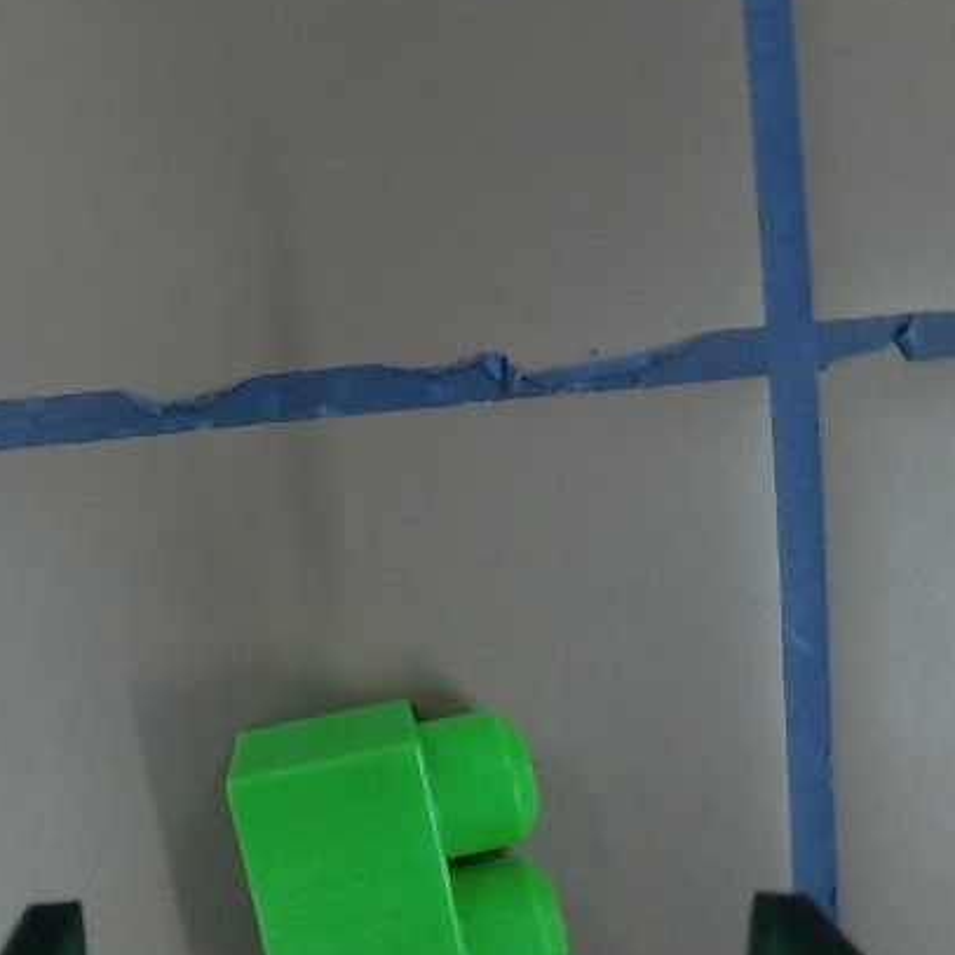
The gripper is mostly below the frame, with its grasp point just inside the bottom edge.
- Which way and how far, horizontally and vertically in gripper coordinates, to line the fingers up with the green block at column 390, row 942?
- The gripper should go 0.001 meters to the left and 0.026 meters down.
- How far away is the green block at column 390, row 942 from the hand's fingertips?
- It measures 0.053 meters.
